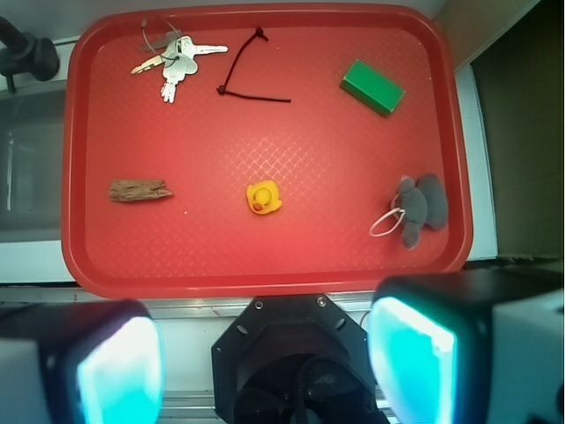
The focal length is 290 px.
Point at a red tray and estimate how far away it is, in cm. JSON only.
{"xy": [338, 158], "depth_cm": 30.9}
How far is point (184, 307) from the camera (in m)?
0.30
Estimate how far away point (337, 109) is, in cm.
31.4
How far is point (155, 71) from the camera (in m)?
0.32
